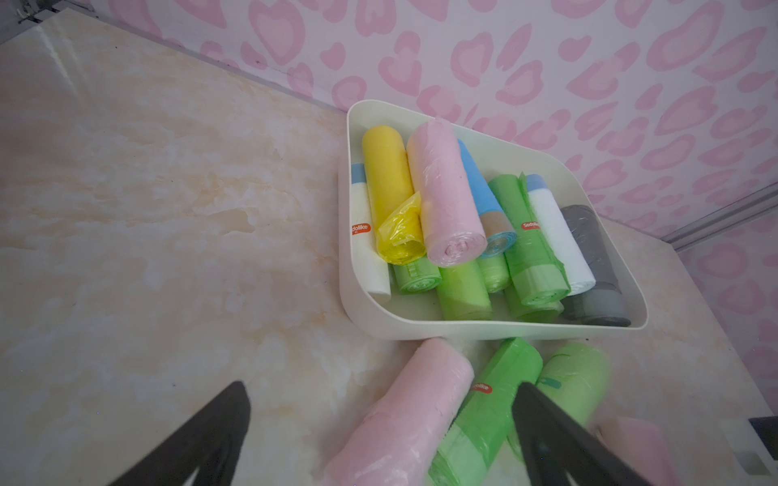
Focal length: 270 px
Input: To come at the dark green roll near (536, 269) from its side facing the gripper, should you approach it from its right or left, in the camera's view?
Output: left
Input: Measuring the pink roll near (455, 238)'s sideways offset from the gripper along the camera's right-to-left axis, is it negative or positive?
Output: negative
